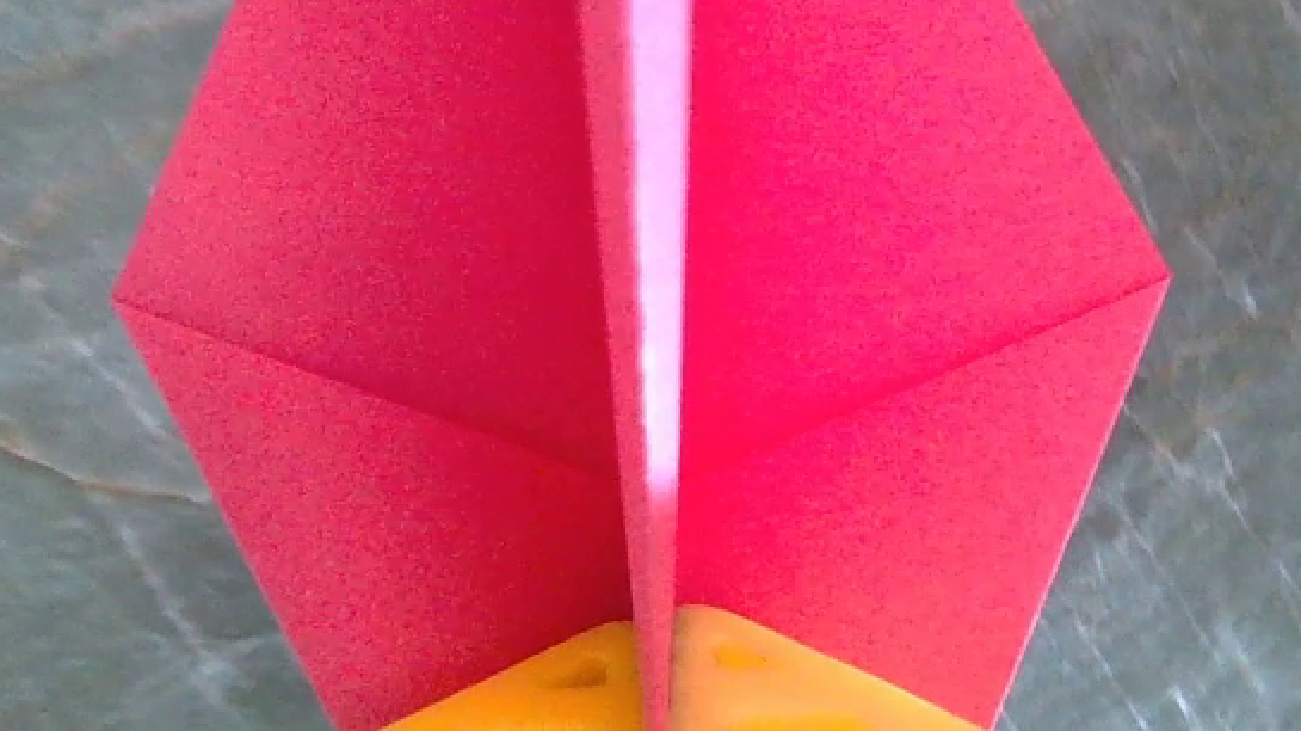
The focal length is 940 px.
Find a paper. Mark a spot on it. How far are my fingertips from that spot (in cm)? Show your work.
Where the fingertips would meet: at (680, 660), depth ~ 9.4 cm
Paper: at (784, 321), depth ~ 8.4 cm
Ahead = object depth - fingertip depth = 8.4 - 9.4 = -1.0 cm
Right of the fingertips ~ 0.9 cm
Down from the fingertips ~ -3.4 cm
Total distance = sqrt(ahead**2 + right**2 + down**2) = sqrt((-1.0)**2 + 0.9**2 + (-3.4)**2) = 3.7 cm
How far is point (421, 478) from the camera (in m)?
0.087
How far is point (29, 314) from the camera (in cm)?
10.5
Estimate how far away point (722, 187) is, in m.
0.083
